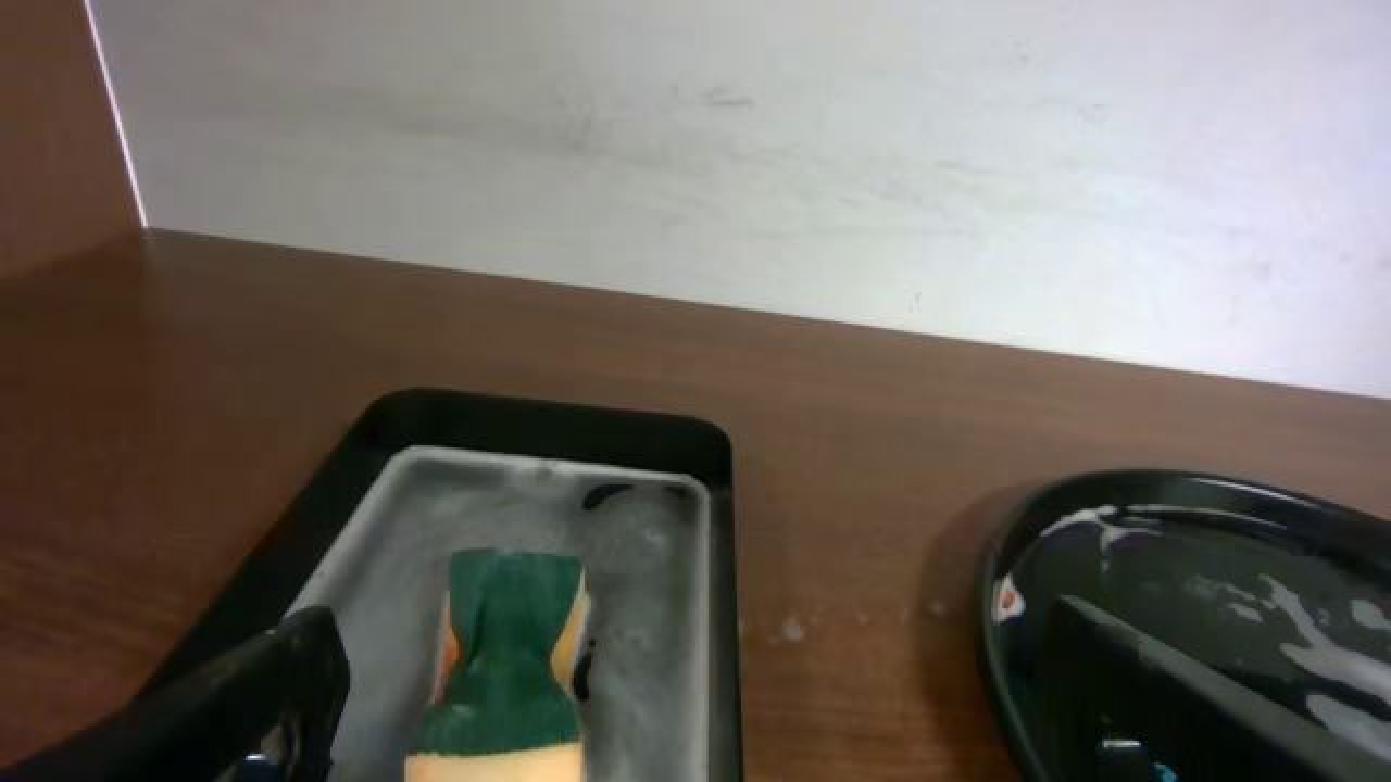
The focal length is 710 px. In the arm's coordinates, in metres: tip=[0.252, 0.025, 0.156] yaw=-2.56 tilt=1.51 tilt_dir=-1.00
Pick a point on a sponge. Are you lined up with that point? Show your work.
Sponge: at (500, 730)
Spot straight below the gripper: below the picture
Offset right in the picture: about -0.047 m
Offset up in the picture: about 0.074 m
Picture right, in the arm's axes = (cos(yaw), sin(yaw)) = (cos(-2.56), sin(-2.56)) = (-0.836, -0.549)
Picture up, in the arm's axes = (-sin(yaw), cos(yaw)) = (0.549, -0.836)
Move = offset right * picture right + offset up * picture up = -0.047 * (-0.836, -0.549) + 0.074 * (0.549, -0.836) = (0.080, -0.036) m
Target = tip + move = (0.252, 0.025) + (0.080, -0.036) = (0.332, -0.011) m
Length of the move = sqrt(0.080^2 + (-0.036)^2) = 0.088 m
Lined up (within 0.02 m)? 0.088 >= 0.02, so no
